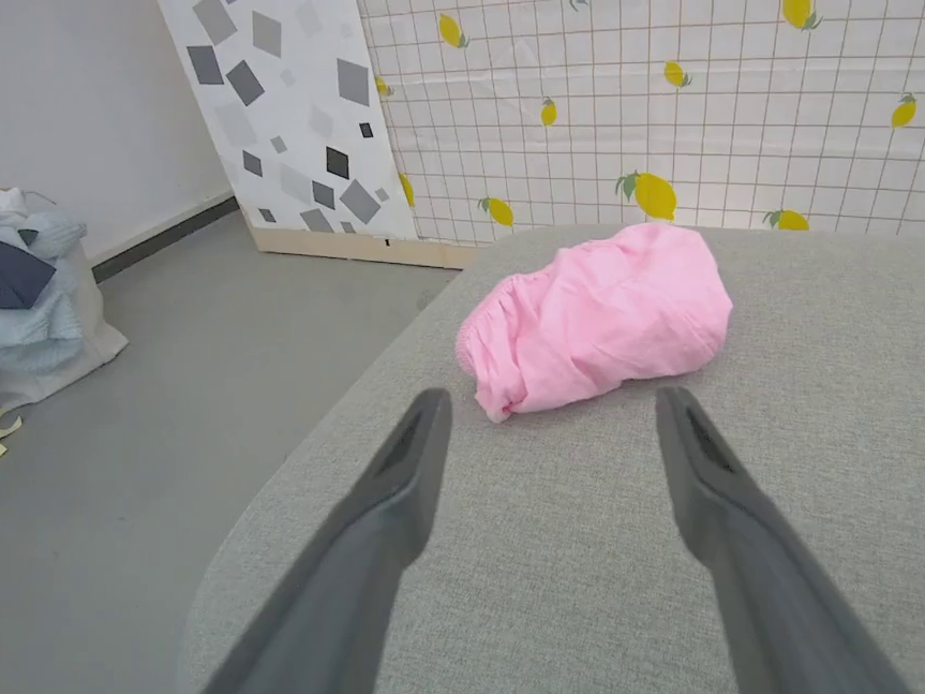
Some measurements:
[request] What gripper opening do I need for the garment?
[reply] approximately 9.4 centimeters
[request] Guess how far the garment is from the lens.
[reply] approximately 29.5 centimeters
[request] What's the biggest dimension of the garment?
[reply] approximately 16.2 centimeters
